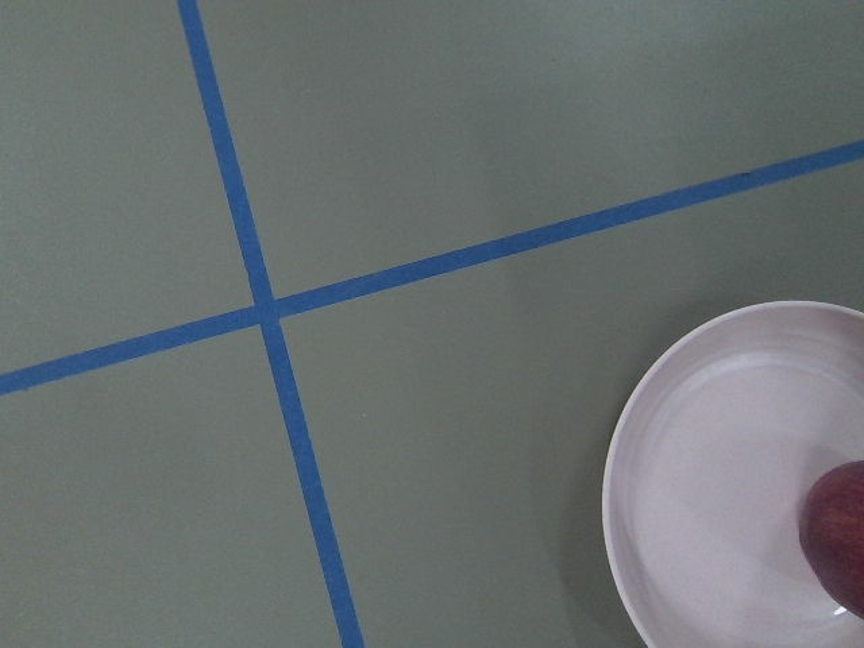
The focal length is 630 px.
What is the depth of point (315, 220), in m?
0.333
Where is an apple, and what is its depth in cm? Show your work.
Position in the image: (832, 513)
Edges: (831, 470), (831, 596)
Size in the image = 596 - 470 = 126 px
Actual size ≈ 6.0 cm
Depth = focal length * actual size / size in the image = 630 * 6.0 / 126 = 30.0 cm
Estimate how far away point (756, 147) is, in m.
0.348
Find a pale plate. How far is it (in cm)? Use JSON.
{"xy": [748, 408], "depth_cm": 32.4}
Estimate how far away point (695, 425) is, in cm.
32.2
